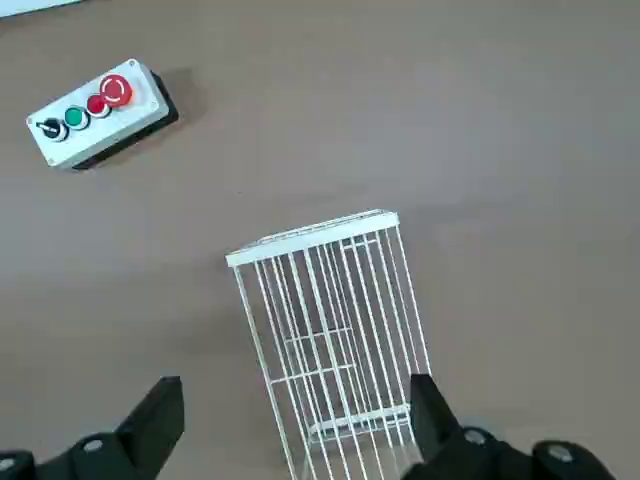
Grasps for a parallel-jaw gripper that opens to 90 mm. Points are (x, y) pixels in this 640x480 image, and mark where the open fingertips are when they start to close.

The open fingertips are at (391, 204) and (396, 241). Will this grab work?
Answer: No

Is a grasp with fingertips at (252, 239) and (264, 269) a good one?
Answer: No

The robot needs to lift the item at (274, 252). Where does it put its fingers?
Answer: [[308, 220], [317, 253]]

